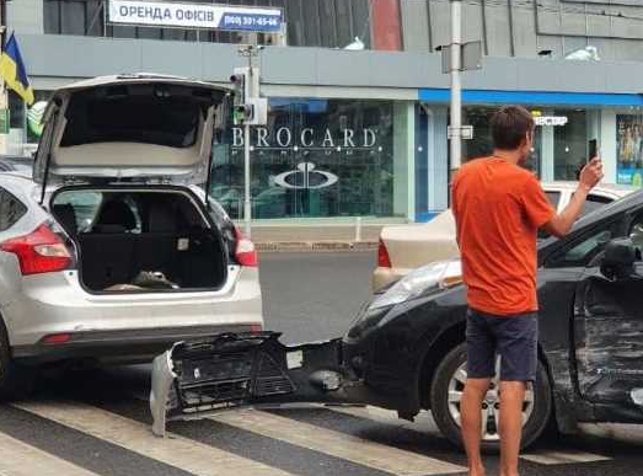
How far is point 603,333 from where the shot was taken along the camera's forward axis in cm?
730

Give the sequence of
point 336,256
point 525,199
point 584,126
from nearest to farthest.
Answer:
1. point 525,199
2. point 336,256
3. point 584,126

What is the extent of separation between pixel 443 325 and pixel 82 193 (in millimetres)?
3377

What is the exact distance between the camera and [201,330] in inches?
366

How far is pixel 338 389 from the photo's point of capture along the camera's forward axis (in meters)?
8.49

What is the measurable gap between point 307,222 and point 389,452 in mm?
28990

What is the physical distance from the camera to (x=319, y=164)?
3689 cm

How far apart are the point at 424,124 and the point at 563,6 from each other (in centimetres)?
943

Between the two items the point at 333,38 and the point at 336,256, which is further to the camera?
the point at 333,38

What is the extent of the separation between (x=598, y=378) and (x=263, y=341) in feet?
7.30

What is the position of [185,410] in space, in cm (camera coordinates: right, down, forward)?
(-79, 100, 827)

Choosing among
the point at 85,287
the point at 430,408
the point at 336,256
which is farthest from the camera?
the point at 336,256

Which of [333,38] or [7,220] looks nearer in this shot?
[7,220]

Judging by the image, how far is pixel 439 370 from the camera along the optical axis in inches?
297

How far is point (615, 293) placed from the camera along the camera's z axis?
7.30 m

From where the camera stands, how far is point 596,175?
6280 millimetres

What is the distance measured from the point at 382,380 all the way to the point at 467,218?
1535 mm

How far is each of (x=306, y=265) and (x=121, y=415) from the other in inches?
581

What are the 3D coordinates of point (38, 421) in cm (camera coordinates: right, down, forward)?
(-174, 113, 883)

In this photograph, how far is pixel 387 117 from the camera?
3793 centimetres

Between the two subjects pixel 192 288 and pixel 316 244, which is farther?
pixel 316 244

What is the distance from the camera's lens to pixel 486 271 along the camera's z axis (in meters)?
6.41

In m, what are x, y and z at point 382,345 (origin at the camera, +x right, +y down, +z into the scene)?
(0.33, 0.58, 7.71)
